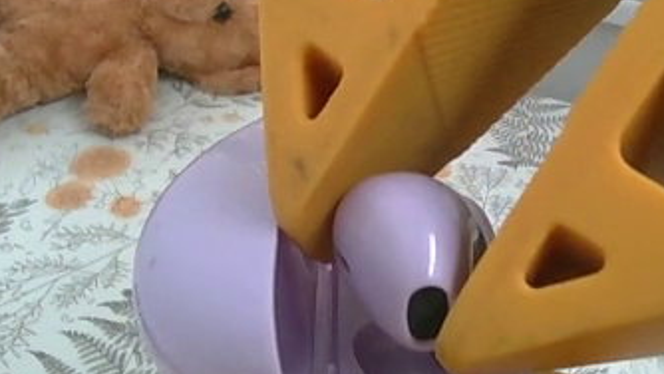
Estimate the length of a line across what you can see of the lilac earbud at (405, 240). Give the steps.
Actual size ≈ 1.3 cm
Edges: (368, 310), (437, 181)
Size in pixels = sqrt((437 - 368)^2 + (310 - 181)^2) = 146 px
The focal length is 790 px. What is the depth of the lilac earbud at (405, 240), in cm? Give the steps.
Depth = focal length * actual size / size in pixels = 790 * 1.3 / 146 = 7.0 cm
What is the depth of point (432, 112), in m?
0.08
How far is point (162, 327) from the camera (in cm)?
7.1
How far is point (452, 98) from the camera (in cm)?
8.2
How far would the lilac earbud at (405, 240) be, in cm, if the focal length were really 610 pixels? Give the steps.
Depth = focal length * actual size / size in pixels = 610 * 1.3 / 146 = 5.4 cm
